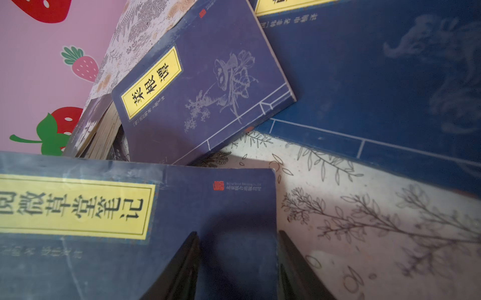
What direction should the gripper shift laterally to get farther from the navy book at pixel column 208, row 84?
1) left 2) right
2
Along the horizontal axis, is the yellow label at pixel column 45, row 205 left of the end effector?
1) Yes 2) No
1
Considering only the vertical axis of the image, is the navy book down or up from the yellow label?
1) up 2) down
1
